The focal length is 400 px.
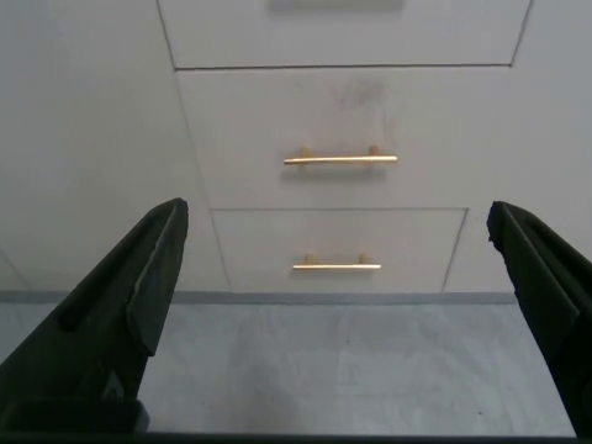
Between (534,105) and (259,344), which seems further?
(259,344)

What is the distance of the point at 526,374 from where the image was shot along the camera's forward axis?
2.250ft

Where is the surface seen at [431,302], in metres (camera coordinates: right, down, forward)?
(0.270, 0.162, 0.793)

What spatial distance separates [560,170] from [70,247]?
2.705 feet

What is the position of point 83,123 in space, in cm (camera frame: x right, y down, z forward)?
(-28.8, -13.3, 55.5)

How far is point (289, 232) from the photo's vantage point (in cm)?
69.0

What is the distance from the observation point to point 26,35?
474 millimetres

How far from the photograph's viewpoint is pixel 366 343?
0.75 metres

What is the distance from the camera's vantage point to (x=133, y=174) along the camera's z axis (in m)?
0.61

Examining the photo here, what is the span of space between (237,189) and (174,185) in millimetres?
97

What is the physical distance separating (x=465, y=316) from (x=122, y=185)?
0.66m

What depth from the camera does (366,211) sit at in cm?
64.9

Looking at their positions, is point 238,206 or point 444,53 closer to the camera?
point 444,53

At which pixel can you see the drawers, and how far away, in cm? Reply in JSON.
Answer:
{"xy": [343, 136], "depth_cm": 55.4}

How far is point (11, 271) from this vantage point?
2.605 ft

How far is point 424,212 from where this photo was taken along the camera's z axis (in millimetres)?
648

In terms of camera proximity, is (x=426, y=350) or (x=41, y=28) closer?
(x=41, y=28)

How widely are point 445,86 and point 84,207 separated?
57.8 cm
